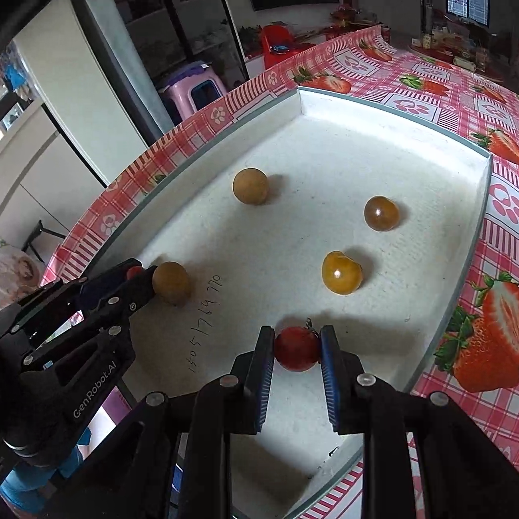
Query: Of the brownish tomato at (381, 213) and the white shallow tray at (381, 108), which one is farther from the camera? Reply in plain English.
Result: Comparing the white shallow tray at (381, 108) with the brownish tomato at (381, 213), the object at greater depth is the white shallow tray.
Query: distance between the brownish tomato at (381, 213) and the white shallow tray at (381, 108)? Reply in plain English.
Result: Measured point to point, the brownish tomato at (381, 213) and the white shallow tray at (381, 108) are 12.5 cm apart.
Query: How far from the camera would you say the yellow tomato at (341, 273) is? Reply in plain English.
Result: From the look of it, the yellow tomato at (341, 273) is 12.3 cm from the camera.
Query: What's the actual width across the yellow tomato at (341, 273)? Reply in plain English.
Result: In reality, the yellow tomato at (341, 273) is 2.3 cm wide.
